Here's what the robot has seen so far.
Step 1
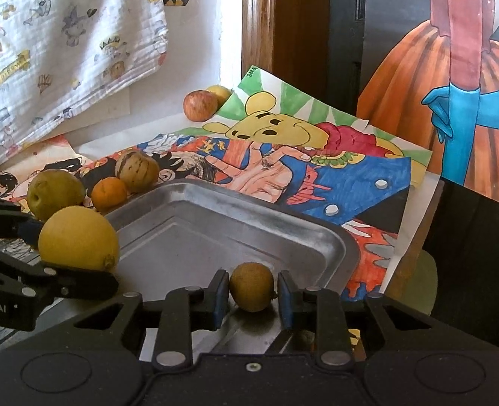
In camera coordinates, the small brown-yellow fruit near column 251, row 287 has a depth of 0.132 m.
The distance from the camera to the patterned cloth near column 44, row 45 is 0.276 m.
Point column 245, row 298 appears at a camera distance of 0.134 m.
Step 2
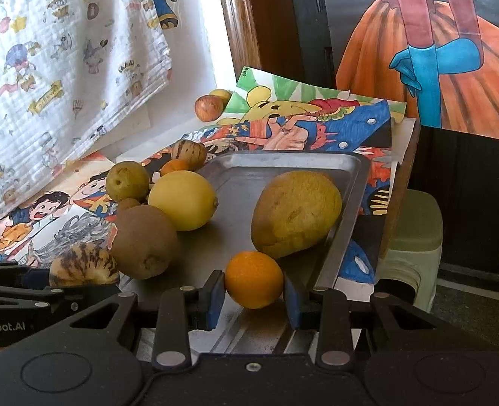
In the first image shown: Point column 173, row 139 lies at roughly 0.406 m from the camera.
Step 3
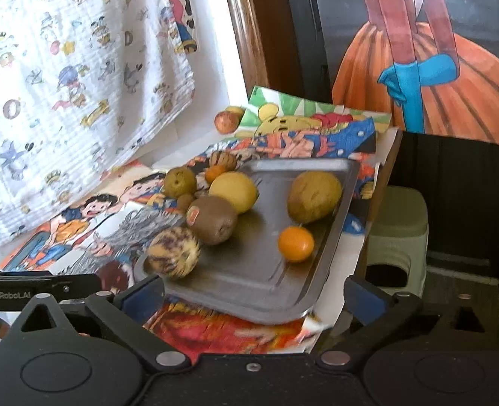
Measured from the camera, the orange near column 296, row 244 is 0.254 m away.
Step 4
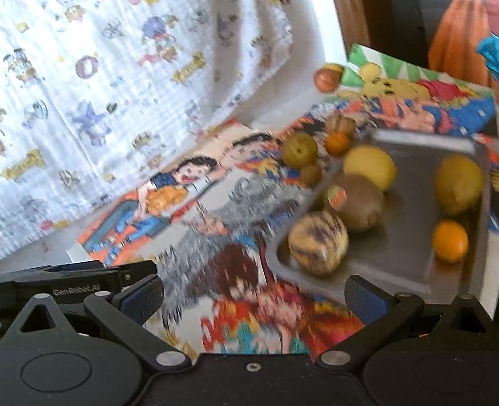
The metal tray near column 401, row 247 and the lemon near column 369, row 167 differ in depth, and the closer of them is the metal tray.
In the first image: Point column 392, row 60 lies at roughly 0.514 m from the camera.
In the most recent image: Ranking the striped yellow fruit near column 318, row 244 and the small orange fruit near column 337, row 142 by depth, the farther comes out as the small orange fruit.
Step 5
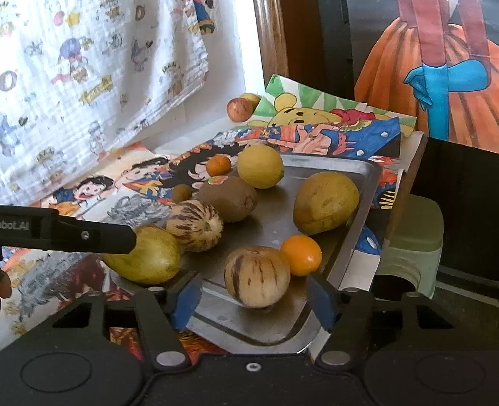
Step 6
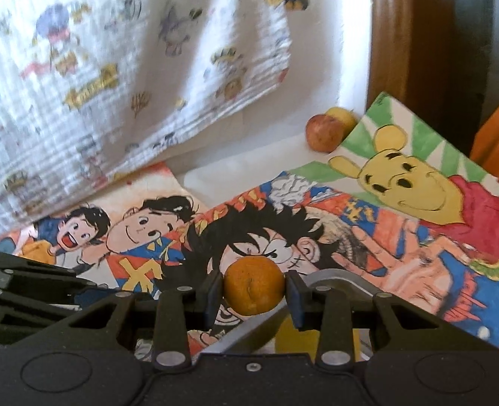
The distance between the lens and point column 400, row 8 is 0.319 m.
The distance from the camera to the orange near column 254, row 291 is 0.127 m.
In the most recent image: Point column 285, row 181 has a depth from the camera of 0.379 m.
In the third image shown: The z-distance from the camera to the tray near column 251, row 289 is 0.246 m.
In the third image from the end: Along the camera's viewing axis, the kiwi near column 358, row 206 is 0.249 m out.
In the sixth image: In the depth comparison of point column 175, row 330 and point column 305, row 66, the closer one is point column 175, row 330.
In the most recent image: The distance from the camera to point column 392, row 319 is 0.068 m.
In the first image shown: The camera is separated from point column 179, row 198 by 0.270 m.
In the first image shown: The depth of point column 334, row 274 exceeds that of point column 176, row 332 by 0.100 m.
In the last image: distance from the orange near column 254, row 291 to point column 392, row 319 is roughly 0.071 m
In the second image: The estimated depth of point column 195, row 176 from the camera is 0.243 m.
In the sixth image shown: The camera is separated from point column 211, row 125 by 0.403 m.
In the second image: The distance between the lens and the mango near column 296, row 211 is 0.172 m.
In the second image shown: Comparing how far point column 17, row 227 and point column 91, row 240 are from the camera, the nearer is point column 91, row 240.
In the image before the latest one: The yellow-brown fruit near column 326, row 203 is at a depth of 0.238 m.
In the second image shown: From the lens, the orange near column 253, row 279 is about 0.130 m away.
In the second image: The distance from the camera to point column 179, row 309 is 0.080 m.
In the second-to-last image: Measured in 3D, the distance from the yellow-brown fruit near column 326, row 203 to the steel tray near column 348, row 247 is 0.044 m.
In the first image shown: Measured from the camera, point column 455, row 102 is 0.455 m away.
